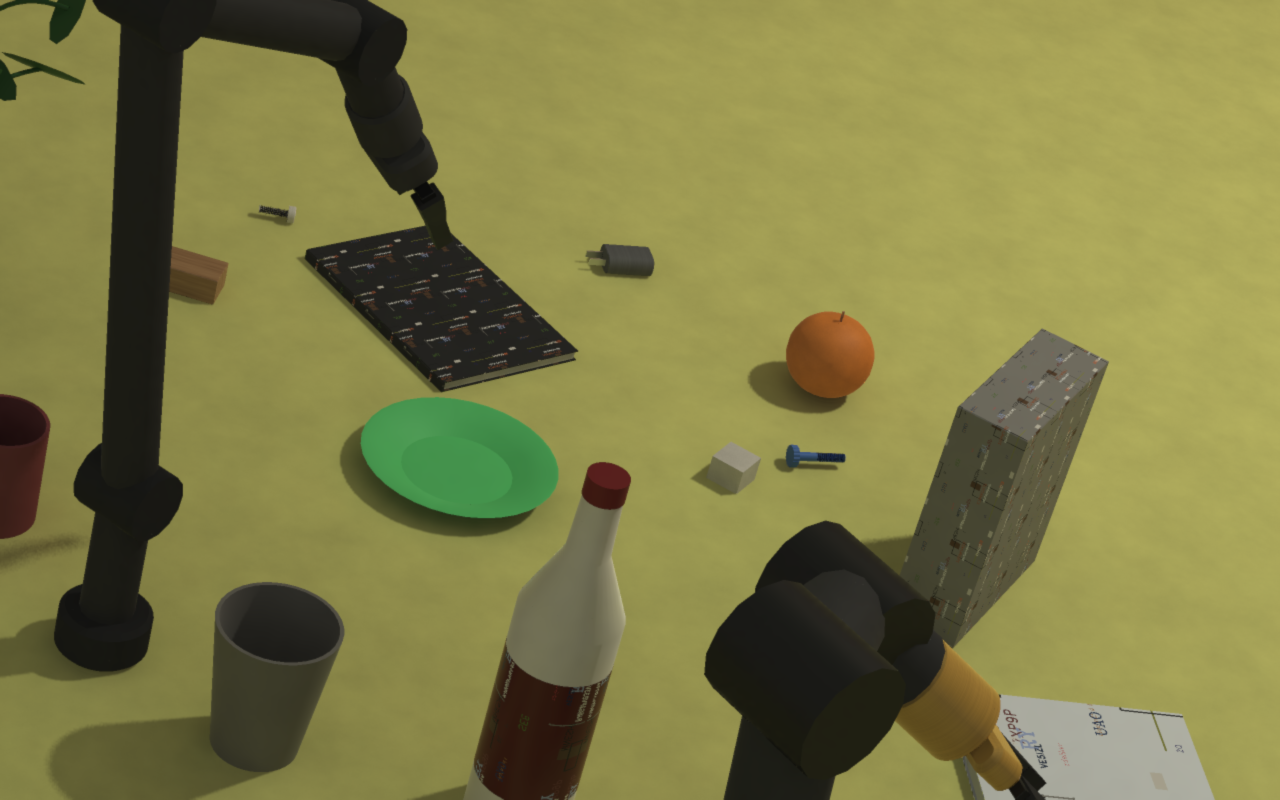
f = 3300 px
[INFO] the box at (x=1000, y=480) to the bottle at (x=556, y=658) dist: 0.5 meters
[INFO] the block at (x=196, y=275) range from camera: 2.8 meters
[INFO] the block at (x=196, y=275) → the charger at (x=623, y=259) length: 0.4 meters
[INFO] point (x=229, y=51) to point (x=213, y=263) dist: 0.4 meters
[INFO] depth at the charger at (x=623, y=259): 3.0 meters
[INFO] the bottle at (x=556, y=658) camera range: 2.2 meters
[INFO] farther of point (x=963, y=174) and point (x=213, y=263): point (x=963, y=174)
